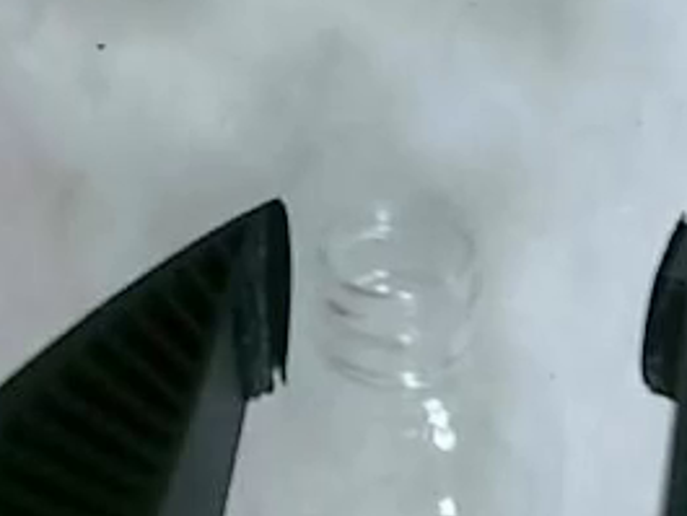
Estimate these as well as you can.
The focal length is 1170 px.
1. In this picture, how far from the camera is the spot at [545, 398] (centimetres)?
17.7
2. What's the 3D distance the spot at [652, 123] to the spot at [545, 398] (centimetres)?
4.8
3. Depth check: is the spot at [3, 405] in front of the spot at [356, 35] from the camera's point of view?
Yep
